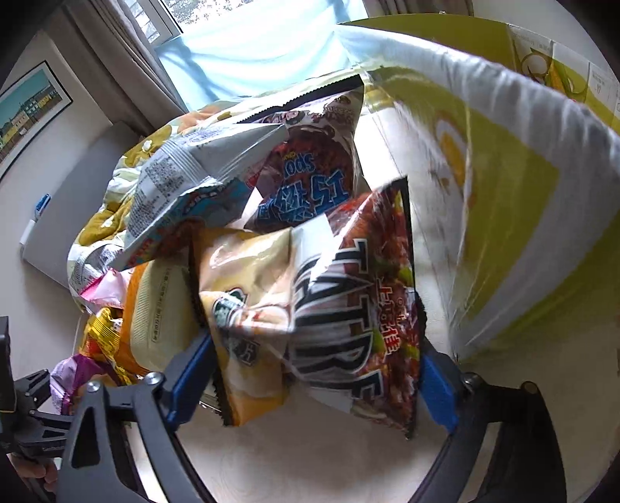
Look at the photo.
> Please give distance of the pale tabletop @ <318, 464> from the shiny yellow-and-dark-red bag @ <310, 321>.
3.9 inches
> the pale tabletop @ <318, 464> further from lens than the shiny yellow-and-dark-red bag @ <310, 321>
yes
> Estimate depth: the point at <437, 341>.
4.4 inches
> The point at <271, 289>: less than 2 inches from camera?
no
